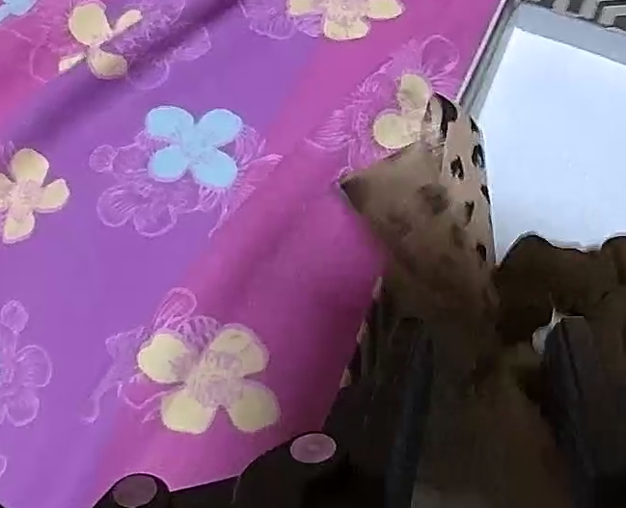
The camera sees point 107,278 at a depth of 8 in.
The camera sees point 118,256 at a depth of 8 in.
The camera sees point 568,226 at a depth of 7 in.
